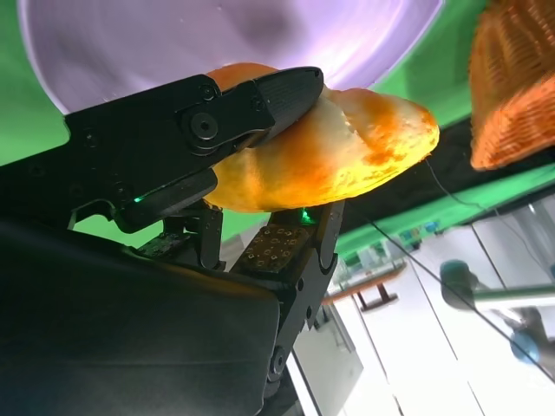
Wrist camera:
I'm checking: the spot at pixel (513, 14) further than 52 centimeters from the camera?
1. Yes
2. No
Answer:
2
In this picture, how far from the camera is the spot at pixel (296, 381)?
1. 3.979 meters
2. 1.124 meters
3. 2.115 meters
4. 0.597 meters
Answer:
2
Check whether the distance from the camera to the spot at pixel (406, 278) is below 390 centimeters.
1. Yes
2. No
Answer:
1
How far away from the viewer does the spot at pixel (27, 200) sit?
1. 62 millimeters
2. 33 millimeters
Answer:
1
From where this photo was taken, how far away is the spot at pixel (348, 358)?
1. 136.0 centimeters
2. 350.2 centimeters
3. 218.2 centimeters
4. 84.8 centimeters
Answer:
1
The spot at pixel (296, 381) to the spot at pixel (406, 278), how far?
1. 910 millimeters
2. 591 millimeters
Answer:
1
